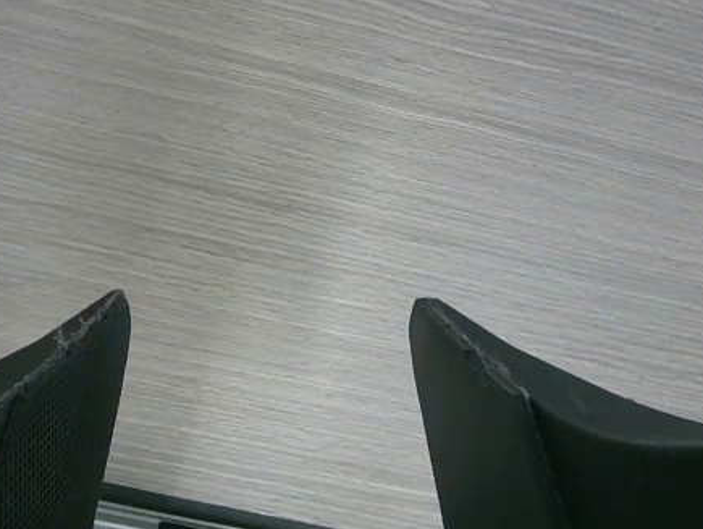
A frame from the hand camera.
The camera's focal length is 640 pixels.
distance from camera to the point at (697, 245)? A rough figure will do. 0.35 metres
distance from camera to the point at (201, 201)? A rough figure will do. 0.31 metres
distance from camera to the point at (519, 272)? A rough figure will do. 0.34 metres
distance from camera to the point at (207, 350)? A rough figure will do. 0.32 metres
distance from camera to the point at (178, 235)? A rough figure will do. 0.31 metres
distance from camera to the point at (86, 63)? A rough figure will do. 0.29 metres
